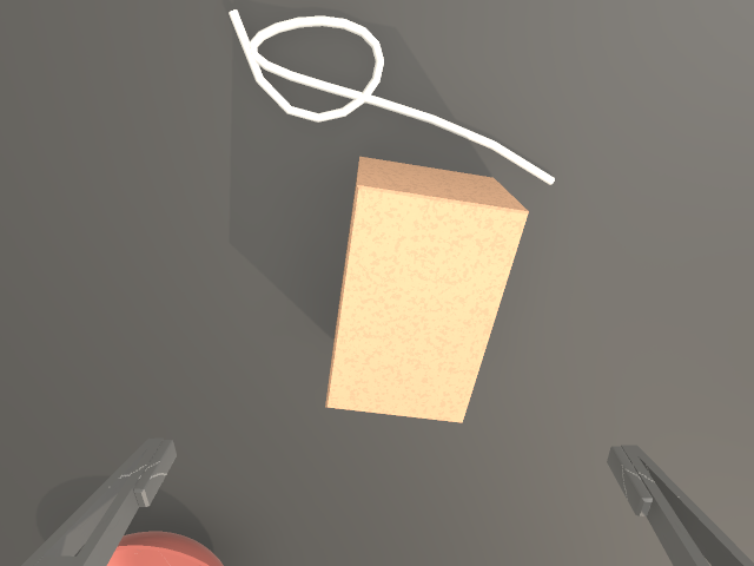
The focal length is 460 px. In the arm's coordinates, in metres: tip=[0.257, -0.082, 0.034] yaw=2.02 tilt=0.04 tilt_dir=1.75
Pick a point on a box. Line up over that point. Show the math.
Box: pixel (420, 288)
Going straight down, the gripper lands at: (382, 319)
Gap right in the image ≈ 0.011 m
Gap up in the image ≈ 0.012 m
Image right, in the arm's axes = (cos(yaw), sin(yaw)) = (cos(2.02), sin(2.02)) = (-0.434, 0.901)
Image up, in the arm's axes = (-sin(yaw), cos(yaw)) = (-0.901, -0.434)
Move = gap right × image right + gap up × image up = 0.011 × (-0.434, 0.901) + 0.012 × (-0.901, -0.434) = (-0.016, 0.005) m
Goal = tip + move = (0.257, -0.082) + (-0.016, 0.005) = (0.241, -0.077) m
Length of the move = √((-0.016)² + 0.005²) = 0.017 m
Lined up before the move (within 0.02 m)? 0.017 < 0.02, so yes
